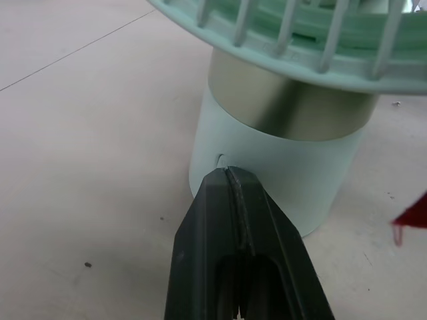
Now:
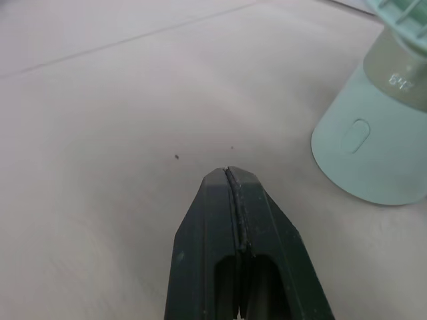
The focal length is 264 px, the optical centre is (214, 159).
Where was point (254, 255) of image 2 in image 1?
on the gripper
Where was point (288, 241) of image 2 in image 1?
on the gripper
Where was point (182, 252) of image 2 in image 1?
on the gripper
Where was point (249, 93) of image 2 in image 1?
[162, 134]
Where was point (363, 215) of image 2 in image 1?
[351, 259]
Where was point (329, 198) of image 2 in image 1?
hidden
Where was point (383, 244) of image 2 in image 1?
[387, 292]
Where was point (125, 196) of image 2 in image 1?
out of view
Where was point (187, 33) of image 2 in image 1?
[60, 72]
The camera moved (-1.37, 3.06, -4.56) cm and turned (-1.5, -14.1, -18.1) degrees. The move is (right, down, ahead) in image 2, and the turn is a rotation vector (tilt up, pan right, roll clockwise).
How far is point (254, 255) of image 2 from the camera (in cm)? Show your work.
Match in image 1: it moves with the camera, so can't triangulate
Depth by eye ~ 5.8 cm
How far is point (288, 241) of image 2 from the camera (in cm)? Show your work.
Match in image 1: it moves with the camera, so can't triangulate
Depth by eye ~ 6.2 cm
